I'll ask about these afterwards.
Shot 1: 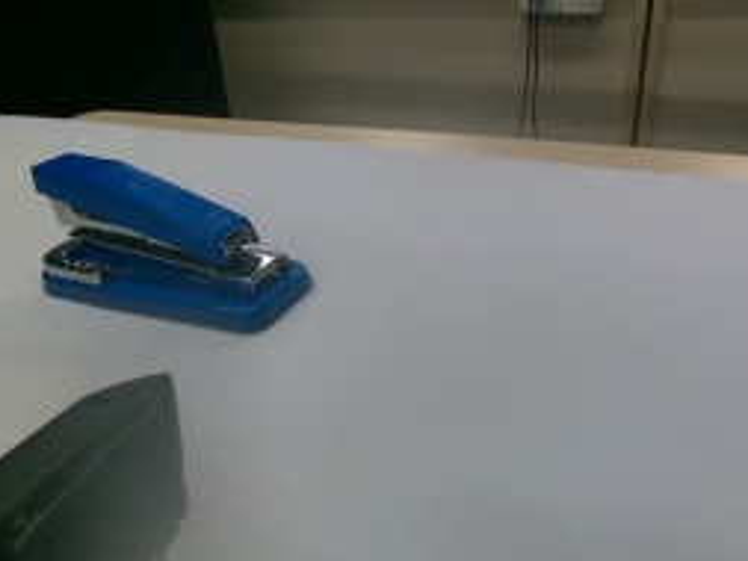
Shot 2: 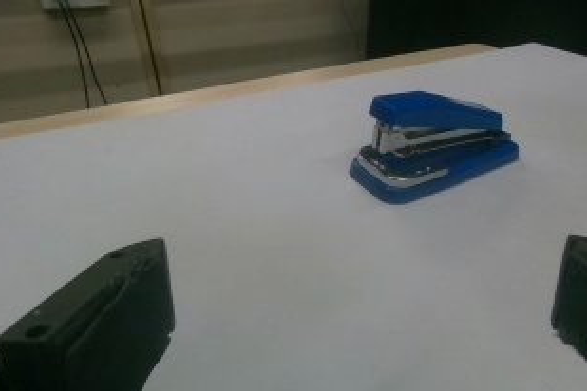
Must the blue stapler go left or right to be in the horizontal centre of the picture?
left
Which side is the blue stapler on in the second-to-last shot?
left
